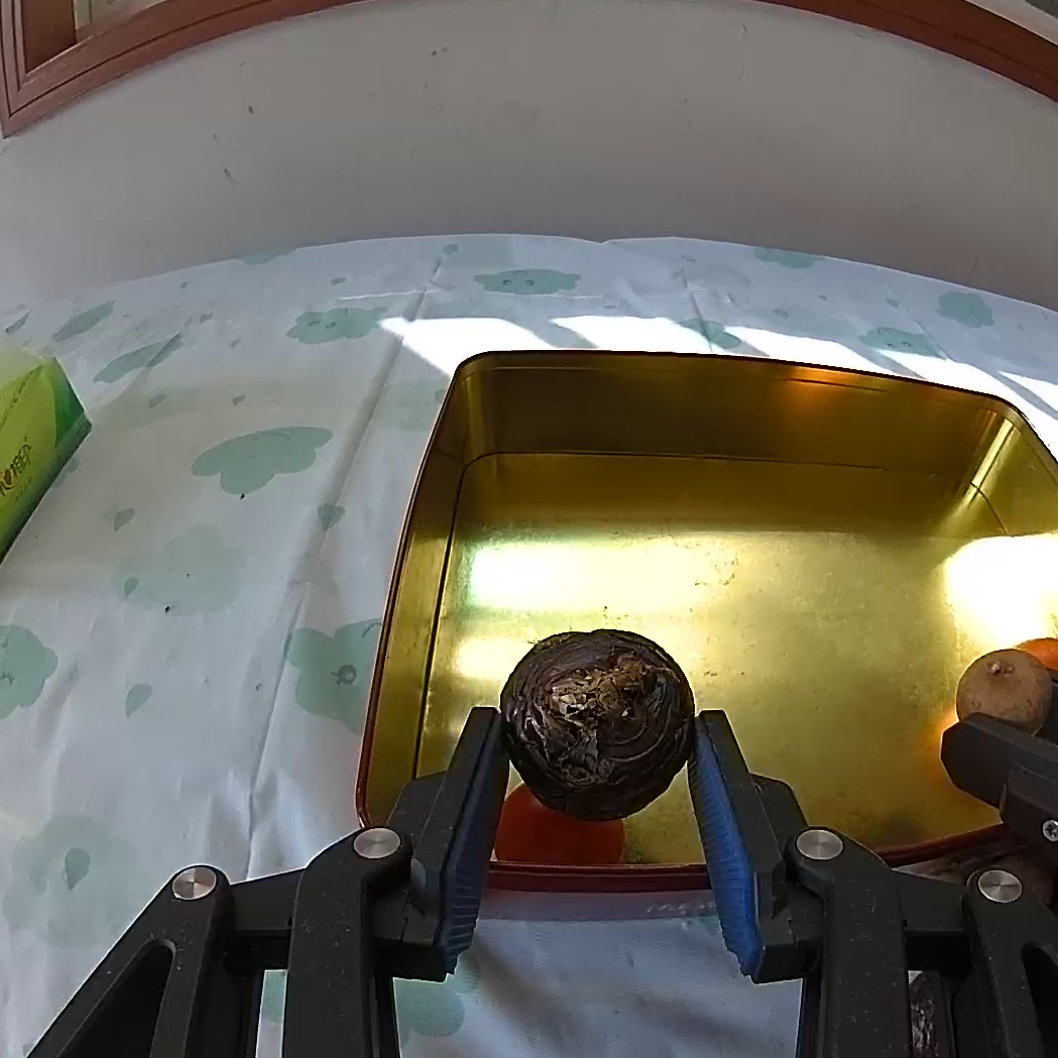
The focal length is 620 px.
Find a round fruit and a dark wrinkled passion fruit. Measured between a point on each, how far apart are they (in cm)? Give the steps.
Round fruit: at (1004, 684), depth ≈ 11.7 cm
Dark wrinkled passion fruit: at (594, 707), depth ≈ 10.7 cm
Gap across the image ≈ 9.4 cm
Depth gap = 11.7 - 10.7 = 1.0 cm
Straight-line distance = √(gap across the image² + depth gap²) = √(9.4² + 1.0²) = 9.5 cm
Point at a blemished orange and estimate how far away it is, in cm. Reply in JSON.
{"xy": [1054, 653], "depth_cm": 15.3}
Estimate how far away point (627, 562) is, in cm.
21.4
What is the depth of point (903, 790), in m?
0.16
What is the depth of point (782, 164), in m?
0.47
